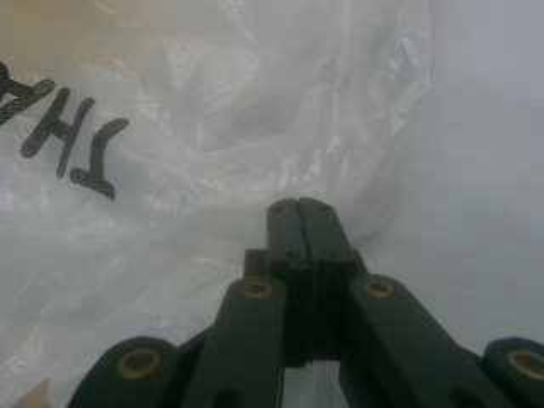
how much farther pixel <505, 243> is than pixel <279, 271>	7 centimetres
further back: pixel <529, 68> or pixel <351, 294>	Pixel <529, 68>
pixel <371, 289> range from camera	7 centimetres
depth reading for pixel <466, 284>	15 centimetres
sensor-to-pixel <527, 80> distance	17 centimetres
